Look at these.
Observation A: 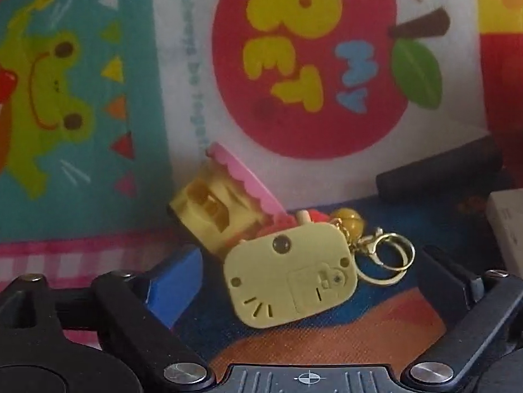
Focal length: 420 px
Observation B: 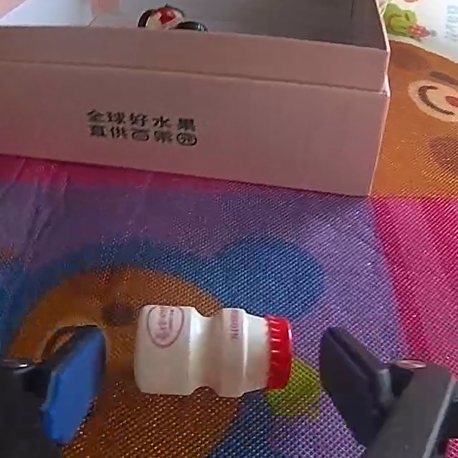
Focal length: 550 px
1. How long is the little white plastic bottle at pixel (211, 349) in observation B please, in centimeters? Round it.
4
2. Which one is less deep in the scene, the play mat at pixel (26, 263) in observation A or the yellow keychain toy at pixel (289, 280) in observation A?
yellow keychain toy
